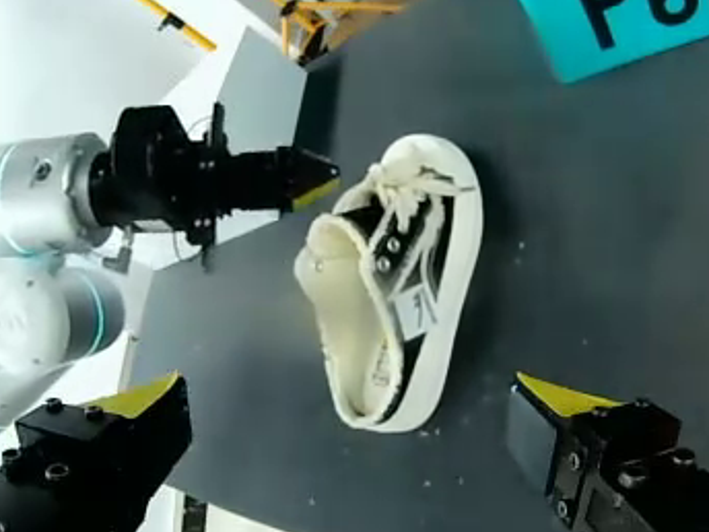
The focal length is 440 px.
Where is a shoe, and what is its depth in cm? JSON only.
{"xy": [382, 269], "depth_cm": 30.1}
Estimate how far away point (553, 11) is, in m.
0.29
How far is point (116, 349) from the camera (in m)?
1.18
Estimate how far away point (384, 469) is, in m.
0.32
